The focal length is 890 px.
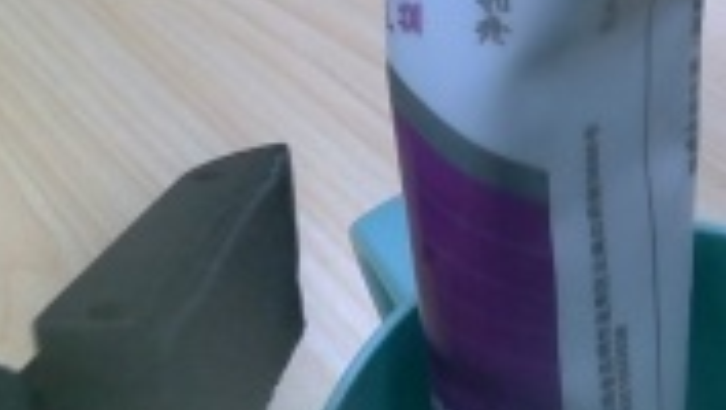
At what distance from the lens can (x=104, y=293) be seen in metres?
0.075

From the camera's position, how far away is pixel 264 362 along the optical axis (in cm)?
9.2

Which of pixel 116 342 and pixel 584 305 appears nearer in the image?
pixel 116 342

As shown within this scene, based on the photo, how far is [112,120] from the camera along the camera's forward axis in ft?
1.011

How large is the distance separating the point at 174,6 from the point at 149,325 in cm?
28.7

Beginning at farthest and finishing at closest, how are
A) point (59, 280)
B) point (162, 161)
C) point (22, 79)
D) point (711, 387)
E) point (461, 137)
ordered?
point (22, 79) → point (162, 161) → point (59, 280) → point (711, 387) → point (461, 137)

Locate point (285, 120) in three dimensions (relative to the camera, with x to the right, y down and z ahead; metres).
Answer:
(-0.023, -0.027, 0.292)

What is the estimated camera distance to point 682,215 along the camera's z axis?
10.4 centimetres

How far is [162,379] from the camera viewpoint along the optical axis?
7.1cm

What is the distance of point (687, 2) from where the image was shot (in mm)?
93

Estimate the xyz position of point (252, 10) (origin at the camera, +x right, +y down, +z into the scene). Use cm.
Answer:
(-3.9, -7.1, 33.2)

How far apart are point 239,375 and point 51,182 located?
0.226 meters

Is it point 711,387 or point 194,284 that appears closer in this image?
point 194,284

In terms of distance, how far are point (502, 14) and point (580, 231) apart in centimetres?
2.7

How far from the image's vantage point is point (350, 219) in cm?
26.2

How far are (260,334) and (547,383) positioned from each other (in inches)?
1.39

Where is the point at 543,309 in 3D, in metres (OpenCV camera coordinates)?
(0.021, 0.012, 0.101)

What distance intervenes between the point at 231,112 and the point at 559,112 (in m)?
0.218

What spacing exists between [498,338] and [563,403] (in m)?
0.012

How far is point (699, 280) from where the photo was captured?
0.427ft

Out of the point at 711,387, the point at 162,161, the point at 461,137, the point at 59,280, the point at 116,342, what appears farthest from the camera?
the point at 162,161

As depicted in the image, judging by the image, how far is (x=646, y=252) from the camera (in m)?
0.103

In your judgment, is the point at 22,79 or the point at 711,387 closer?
the point at 711,387
